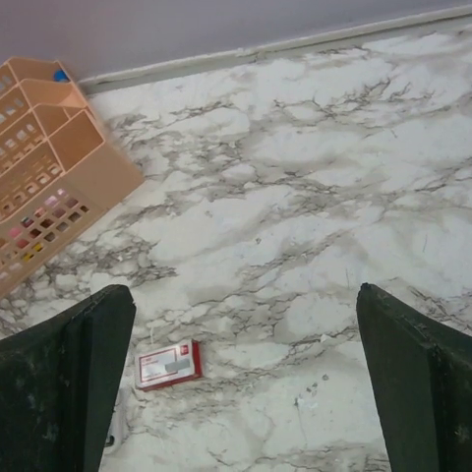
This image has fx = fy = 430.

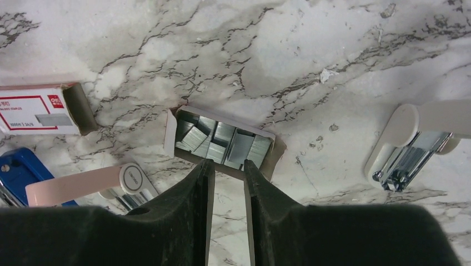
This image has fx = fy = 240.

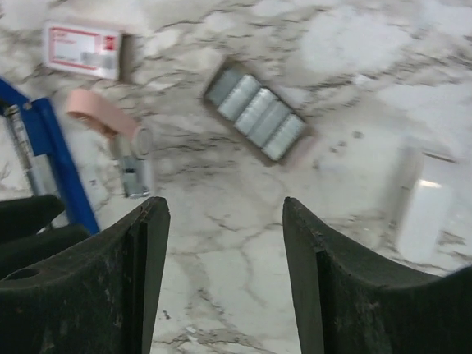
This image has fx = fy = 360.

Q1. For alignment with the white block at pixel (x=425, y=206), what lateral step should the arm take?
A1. 0.116 m right

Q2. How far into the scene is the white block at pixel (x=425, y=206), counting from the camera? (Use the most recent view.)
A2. 0.208 m

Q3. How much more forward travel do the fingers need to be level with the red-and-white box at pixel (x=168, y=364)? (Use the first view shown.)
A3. 0.102 m

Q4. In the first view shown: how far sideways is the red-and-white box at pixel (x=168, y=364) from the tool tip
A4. 0.087 m left

